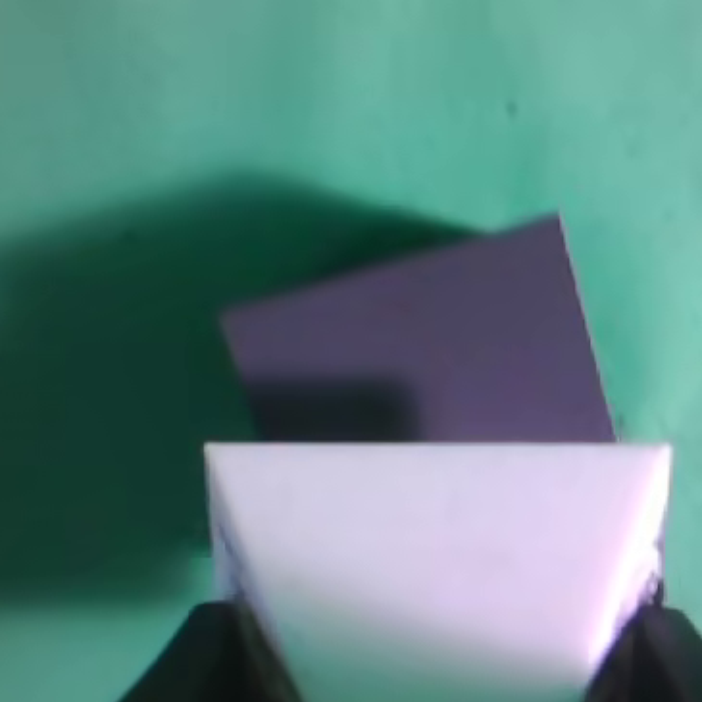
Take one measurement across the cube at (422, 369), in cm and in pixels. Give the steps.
Real size ~ 5.6 cm
Edges: (251, 414), (585, 328)
Apparent size = sqrt((585 - 251)**2 + (414 - 328)**2) = 345 px
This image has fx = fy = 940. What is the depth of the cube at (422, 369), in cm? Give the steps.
Depth = focal length * real size / apparent size = 940 * 5.6 / 345 = 15.3 cm
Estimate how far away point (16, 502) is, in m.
0.208
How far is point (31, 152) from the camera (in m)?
0.204
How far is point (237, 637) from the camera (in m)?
0.107
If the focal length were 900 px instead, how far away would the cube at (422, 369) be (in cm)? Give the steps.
Depth = focal length * real size / apparent size = 900 * 5.6 / 345 = 14.6 cm
